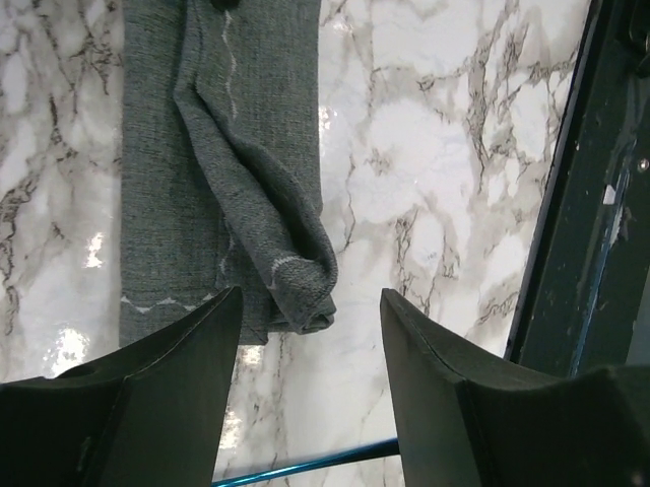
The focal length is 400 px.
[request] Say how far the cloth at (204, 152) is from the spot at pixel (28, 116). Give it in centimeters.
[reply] 8 cm.
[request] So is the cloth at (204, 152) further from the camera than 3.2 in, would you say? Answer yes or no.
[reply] Yes.
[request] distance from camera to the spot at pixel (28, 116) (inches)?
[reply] 7 in.
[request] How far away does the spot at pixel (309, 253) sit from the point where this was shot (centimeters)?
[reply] 16 cm.
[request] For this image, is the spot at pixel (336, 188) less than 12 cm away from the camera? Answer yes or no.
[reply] No.
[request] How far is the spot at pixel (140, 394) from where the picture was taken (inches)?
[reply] 3 in.
